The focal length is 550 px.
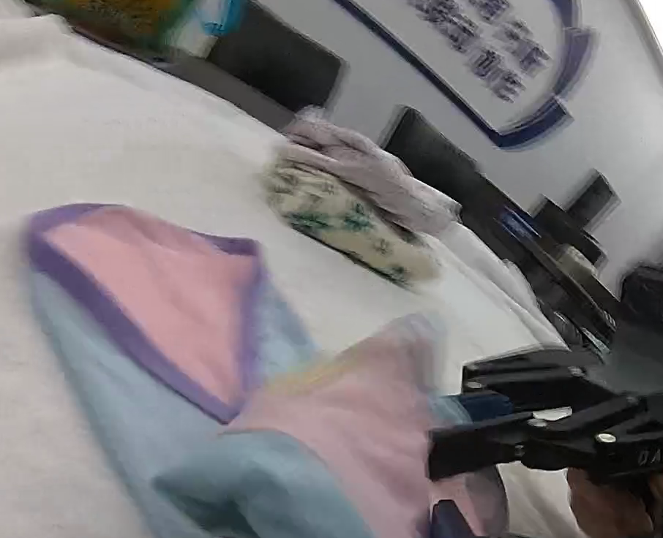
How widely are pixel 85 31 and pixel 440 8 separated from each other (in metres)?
2.684

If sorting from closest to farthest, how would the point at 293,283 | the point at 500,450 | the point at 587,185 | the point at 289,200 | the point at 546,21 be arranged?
the point at 500,450 < the point at 293,283 < the point at 289,200 < the point at 546,21 < the point at 587,185

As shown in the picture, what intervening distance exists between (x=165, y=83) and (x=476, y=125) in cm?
315.5

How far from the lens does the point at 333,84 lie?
6.106ft

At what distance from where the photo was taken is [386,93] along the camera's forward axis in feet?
10.091

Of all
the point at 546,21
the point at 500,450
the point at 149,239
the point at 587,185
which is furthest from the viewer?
the point at 587,185

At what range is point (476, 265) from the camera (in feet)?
2.989

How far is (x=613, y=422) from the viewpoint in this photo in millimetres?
200

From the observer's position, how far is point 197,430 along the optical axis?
0.184 metres

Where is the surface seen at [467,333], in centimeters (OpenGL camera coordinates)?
(14.4, -6.7, -56.7)

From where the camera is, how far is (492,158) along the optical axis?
3641 millimetres

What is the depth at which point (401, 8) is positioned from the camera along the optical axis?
9.100ft

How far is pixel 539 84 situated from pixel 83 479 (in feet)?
12.475

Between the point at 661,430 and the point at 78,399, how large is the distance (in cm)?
22.8

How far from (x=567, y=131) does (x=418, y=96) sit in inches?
52.25

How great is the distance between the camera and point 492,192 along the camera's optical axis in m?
3.474

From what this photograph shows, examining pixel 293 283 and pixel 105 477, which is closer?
pixel 105 477

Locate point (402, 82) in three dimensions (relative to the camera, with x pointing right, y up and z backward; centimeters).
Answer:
(39.1, 111.4, -306.6)

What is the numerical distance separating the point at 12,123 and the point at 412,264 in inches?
14.86

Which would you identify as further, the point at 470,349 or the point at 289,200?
the point at 470,349

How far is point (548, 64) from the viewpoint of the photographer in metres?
3.308

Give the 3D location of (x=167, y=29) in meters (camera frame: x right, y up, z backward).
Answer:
(-0.224, 0.335, -0.672)

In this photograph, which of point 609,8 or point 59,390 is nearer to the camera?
point 59,390
